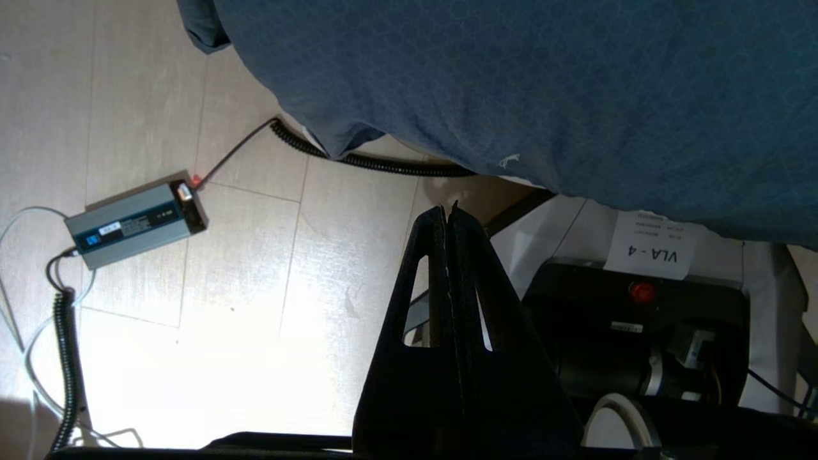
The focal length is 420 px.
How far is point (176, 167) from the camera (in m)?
0.755
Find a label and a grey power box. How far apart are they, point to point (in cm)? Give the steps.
Label: pixel (654, 241), depth ~ 48.0 cm
Grey power box: pixel (151, 218), depth ~ 75.3 cm
Gap across the image ~ 74.9 cm
Depth gap = 75.3 - 48.0 = 27.3 cm
Distance = sqrt(gap across the image**2 + depth gap**2) = sqrt(74.9**2 + 27.3**2) = 79.7 cm
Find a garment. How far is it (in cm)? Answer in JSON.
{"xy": [629, 101], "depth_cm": 17.0}
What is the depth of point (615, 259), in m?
0.491
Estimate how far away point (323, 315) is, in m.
0.816
